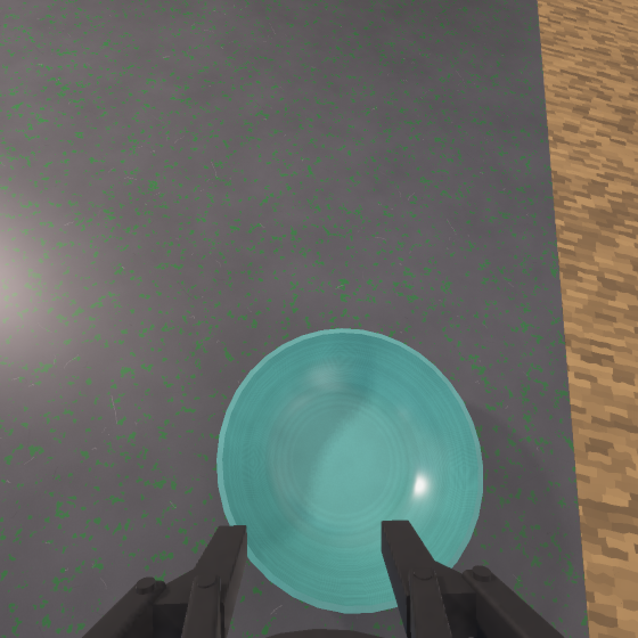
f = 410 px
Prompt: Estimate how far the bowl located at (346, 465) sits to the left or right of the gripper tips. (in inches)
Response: right: 0.9 in

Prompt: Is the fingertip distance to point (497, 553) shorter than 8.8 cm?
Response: no

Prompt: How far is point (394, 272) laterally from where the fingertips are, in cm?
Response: right: 6.8 cm

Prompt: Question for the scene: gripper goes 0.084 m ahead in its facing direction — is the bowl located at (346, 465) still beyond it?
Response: yes

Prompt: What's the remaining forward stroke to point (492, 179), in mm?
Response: 258 mm

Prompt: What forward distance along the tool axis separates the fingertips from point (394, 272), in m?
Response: 0.199 m

